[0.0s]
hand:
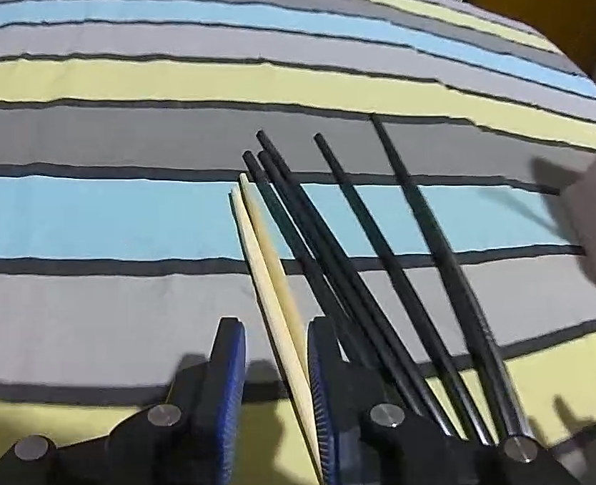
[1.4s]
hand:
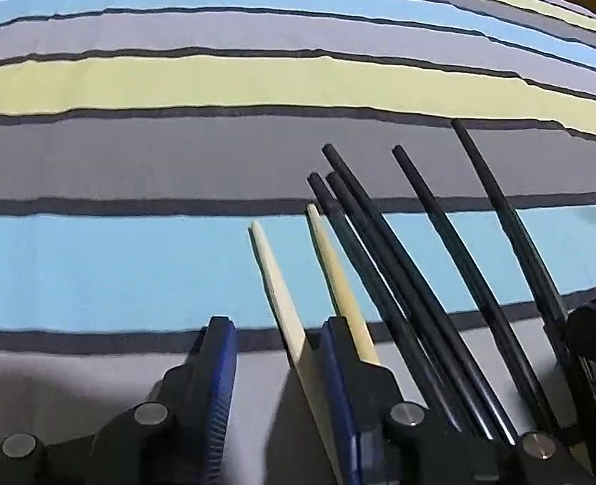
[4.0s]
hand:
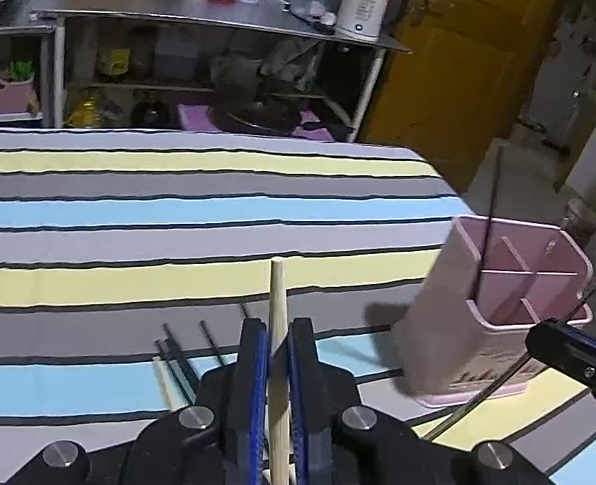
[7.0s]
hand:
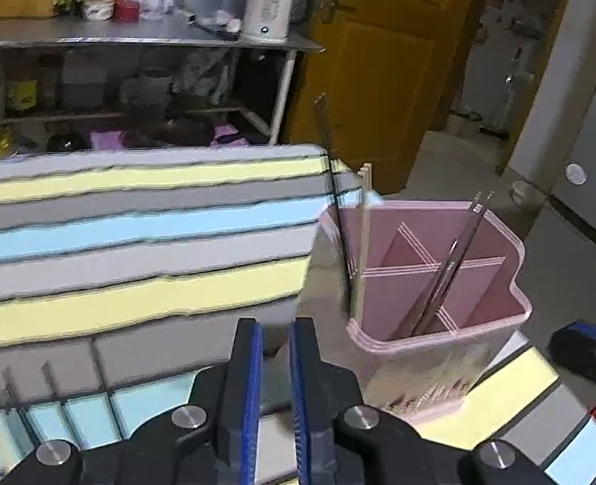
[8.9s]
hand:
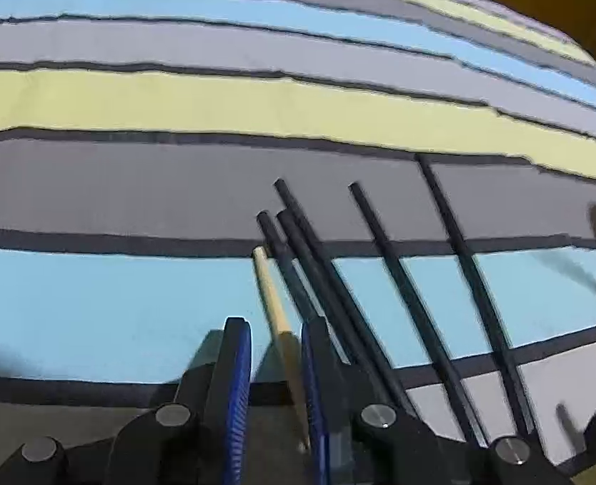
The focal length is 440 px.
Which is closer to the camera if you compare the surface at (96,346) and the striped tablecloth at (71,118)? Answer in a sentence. When the surface at (96,346) and the striped tablecloth at (71,118) are compared by distance to the camera, the closer is the surface at (96,346).
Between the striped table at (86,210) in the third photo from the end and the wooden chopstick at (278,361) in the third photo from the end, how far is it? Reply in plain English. Straight-line distance, the wooden chopstick at (278,361) in the third photo from the end to the striped table at (86,210) in the third photo from the end: 385 mm.
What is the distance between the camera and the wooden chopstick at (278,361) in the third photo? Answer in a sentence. Relative to the camera, the wooden chopstick at (278,361) in the third photo sits at a depth of 117 mm.
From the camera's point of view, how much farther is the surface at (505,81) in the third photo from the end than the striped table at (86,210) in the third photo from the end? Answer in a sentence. Subtracting the depth of the striped table at (86,210) in the third photo from the end from that of the surface at (505,81) in the third photo from the end gives 1376 mm.
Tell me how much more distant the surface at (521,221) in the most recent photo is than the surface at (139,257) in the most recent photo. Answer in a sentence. The camera's distance to the surface at (521,221) in the most recent photo is greater than its distance to the surface at (139,257) in the most recent photo by 62 mm.
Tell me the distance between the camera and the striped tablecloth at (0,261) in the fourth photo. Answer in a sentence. From the look of it, the striped tablecloth at (0,261) in the fourth photo is 339 mm from the camera.
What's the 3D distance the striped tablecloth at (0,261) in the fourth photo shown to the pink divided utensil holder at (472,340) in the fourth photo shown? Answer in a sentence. A straight line from the striped tablecloth at (0,261) in the fourth photo shown to the pink divided utensil holder at (472,340) in the fourth photo shown would be 395 mm long.
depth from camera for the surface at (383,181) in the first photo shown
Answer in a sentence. The picture puts the surface at (383,181) in the first photo shown at a depth of 226 mm.
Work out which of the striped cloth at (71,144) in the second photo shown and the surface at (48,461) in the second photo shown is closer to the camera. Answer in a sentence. Of the surface at (48,461) in the second photo shown and the striped cloth at (71,144) in the second photo shown, the one nearer the lens is the surface at (48,461) in the second photo shown.
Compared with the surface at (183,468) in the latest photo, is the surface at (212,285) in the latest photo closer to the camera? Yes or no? no
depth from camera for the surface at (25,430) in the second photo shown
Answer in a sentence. Looking through the camera, the surface at (25,430) in the second photo shown is about 100 mm away.
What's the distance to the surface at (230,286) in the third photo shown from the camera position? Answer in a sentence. Looking through the camera, the surface at (230,286) in the third photo shown is about 408 mm away.
